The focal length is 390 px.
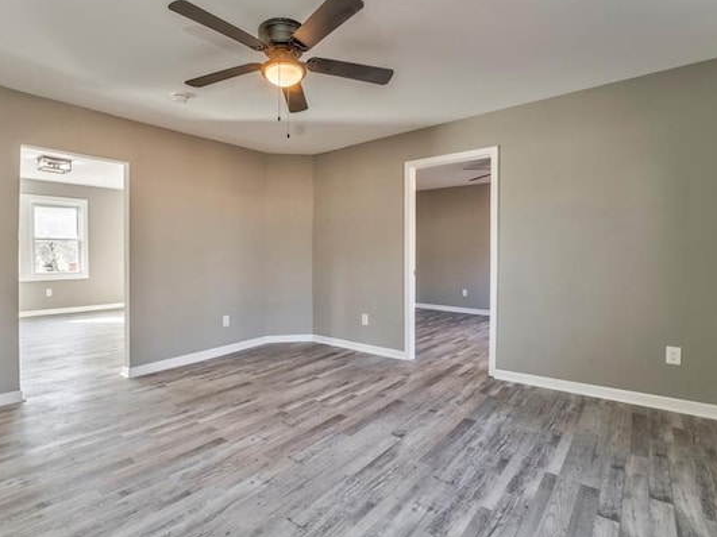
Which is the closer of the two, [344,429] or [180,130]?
[344,429]

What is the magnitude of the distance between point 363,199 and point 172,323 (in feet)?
8.54

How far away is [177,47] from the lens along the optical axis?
2420 millimetres

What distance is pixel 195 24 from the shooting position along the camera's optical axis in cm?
218

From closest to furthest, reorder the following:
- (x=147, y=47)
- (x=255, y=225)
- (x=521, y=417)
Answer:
1. (x=147, y=47)
2. (x=521, y=417)
3. (x=255, y=225)

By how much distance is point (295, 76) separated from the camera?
7.15 feet

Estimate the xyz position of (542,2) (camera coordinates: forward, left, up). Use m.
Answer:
(2.11, -0.96, 1.40)

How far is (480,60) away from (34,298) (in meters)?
8.06

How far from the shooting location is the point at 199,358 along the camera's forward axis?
426 centimetres

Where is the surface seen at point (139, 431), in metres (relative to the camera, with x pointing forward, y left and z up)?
(2.55, 1.50, -1.11)

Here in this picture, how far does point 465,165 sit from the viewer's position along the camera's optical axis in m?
5.68

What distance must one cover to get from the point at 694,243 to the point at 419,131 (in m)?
2.54

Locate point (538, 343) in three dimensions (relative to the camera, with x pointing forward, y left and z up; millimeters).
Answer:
(3628, -1610, -680)

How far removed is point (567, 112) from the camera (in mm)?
3422

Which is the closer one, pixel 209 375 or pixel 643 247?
pixel 643 247

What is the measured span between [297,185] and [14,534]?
4295mm

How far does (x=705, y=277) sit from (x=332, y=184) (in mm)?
3672

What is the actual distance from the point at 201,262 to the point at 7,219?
5.79 feet

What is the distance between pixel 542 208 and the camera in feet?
11.8

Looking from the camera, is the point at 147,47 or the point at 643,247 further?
the point at 643,247

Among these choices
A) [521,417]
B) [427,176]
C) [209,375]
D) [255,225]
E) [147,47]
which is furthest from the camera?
[427,176]

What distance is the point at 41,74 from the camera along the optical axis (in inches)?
106

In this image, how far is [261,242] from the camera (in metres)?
5.03
